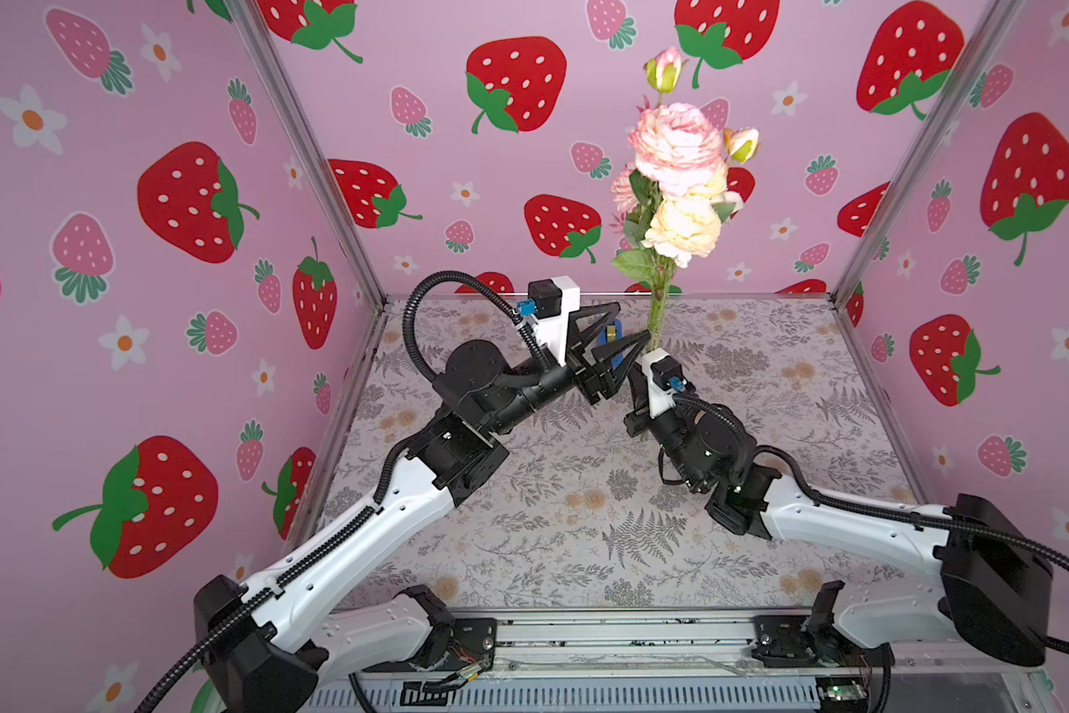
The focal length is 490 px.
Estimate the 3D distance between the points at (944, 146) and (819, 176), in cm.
21.4
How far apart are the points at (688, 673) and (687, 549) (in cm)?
18.1
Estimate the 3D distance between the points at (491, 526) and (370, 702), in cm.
29.3
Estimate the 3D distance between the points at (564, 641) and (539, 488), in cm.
25.3
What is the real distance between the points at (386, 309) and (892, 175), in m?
1.20
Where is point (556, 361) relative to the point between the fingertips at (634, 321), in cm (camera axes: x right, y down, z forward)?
-9.0, 4.6, -4.0
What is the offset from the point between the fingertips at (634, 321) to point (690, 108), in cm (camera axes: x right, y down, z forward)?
3.0, -17.1, -16.8
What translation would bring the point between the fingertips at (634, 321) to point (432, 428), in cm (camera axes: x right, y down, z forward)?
-22.2, 11.6, -5.5
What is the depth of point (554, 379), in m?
0.53
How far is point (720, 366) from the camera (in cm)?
110.2
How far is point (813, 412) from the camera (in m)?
1.02
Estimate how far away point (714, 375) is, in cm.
108.2
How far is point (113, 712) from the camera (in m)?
0.57
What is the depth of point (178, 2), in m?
0.67
